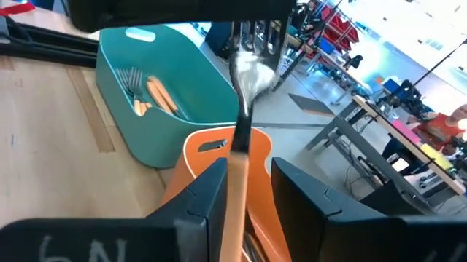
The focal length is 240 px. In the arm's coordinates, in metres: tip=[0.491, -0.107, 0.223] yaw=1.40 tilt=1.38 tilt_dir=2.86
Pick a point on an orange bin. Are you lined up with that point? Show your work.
Orange bin: pixel (195, 160)
Going straight down, the gripper lands: below the picture
Offset right in the picture ≈ 0.016 m
Offset up in the picture ≈ 0.170 m
Picture right, in the arm's axes = (cos(yaw), sin(yaw)) = (cos(1.40), sin(1.40)) = (0.170, 0.985)
Picture up, in the arm's axes = (-sin(yaw), cos(yaw)) = (-0.985, 0.170)
Move = offset right × picture right + offset up × picture up = 0.016 × (0.170, 0.985) + 0.170 × (-0.985, 0.170) = (-0.165, 0.045) m
Target = tip + move = (0.491, -0.107) + (-0.165, 0.045) = (0.326, -0.062) m
Length of the move = √((-0.165)² + 0.045²) = 0.171 m
Lined up (within 0.02 m)? 0.171 ≥ 0.02, so no
